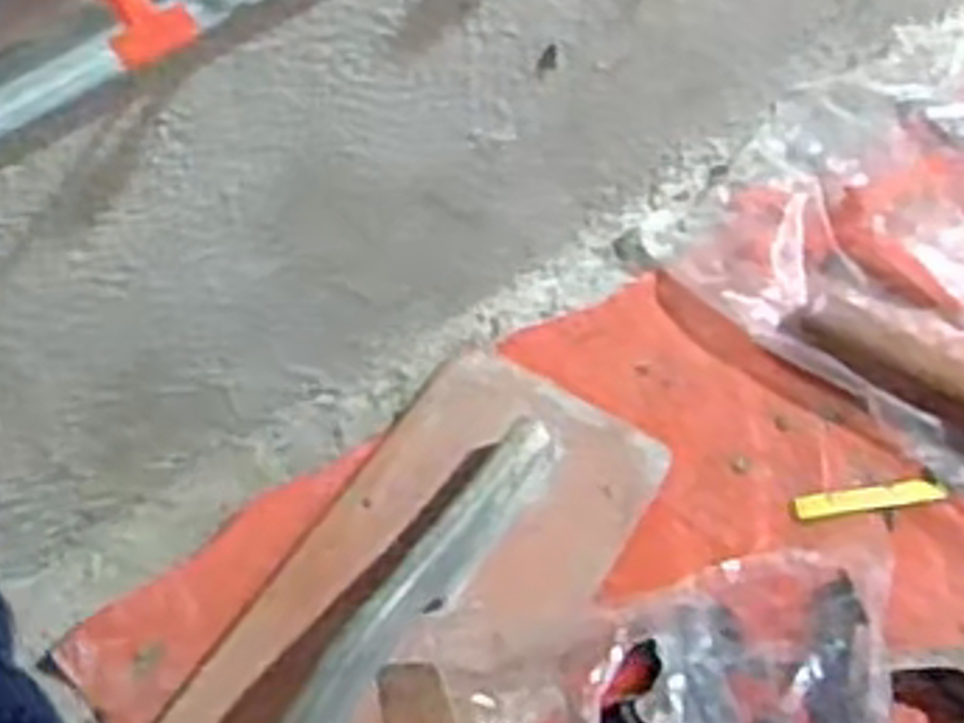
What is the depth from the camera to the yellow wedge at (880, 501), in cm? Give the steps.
Opposite edges: (792, 512), (945, 488)
Physical span parallel to the image plane: about 8.1 cm
Apparent span = sqrt((945 - 792)^2 + (512 - 488)^2) = 155 px
Focal length: about 1610 px
Distance from the camera = focal length * physical span / apparent span = 1610 * 8.1 / 155 = 84.1 cm
